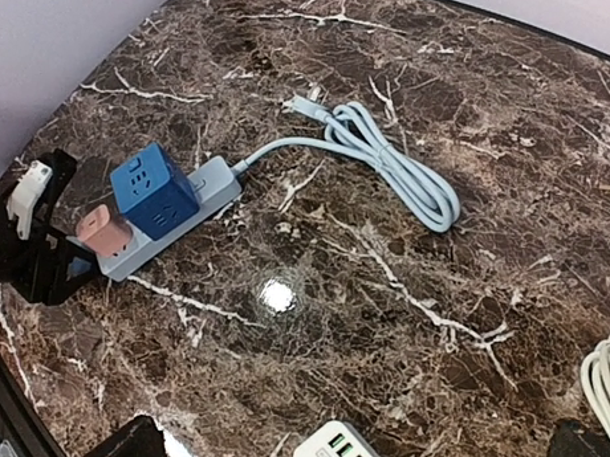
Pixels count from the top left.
Does the gripper have to shift right to be in line with the pink plug at (105, 232), which stays put? (yes/no)
Answer:
No
After a forward step of 40 centimetres, would the gripper's fingertips sit beyond the pink plug at (105, 232)? (yes/no)
Answer:
Yes
